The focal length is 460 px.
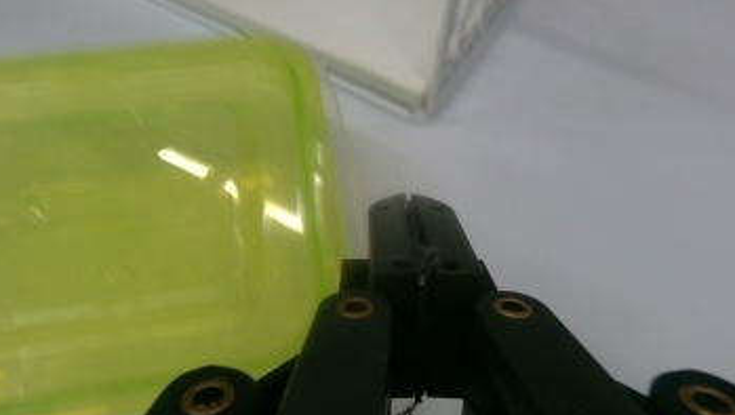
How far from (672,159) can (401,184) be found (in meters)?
0.116

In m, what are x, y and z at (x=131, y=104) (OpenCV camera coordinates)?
(-0.101, -0.044, 0.194)

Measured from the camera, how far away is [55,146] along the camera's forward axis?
0.606 ft

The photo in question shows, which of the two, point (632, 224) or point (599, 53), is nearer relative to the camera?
point (632, 224)

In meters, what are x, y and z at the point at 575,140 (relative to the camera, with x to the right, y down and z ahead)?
(0.090, -0.029, 0.198)

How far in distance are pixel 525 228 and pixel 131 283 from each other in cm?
14.6

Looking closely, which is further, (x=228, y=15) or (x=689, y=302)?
(x=228, y=15)

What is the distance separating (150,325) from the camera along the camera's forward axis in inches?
5.98

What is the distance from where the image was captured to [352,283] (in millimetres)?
84

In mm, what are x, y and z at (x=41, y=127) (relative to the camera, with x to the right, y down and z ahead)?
(-137, -34, 189)

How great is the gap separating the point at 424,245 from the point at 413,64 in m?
0.136

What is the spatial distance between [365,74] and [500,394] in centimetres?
15.9

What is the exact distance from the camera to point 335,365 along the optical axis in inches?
2.35

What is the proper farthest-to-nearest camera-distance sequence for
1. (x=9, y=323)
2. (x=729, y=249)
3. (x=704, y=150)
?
1. (x=704, y=150)
2. (x=729, y=249)
3. (x=9, y=323)

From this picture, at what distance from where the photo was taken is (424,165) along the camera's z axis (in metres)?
0.189

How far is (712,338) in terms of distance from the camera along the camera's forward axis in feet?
0.502

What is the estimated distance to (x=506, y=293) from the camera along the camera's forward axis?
7.6cm

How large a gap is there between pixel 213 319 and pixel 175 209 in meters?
0.046

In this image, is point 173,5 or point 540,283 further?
point 173,5

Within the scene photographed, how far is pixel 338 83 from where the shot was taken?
204 mm

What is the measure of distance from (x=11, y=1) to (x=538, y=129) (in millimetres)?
278

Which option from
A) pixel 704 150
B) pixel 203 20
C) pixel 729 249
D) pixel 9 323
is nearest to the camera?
pixel 9 323

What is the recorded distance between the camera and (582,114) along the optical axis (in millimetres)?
206
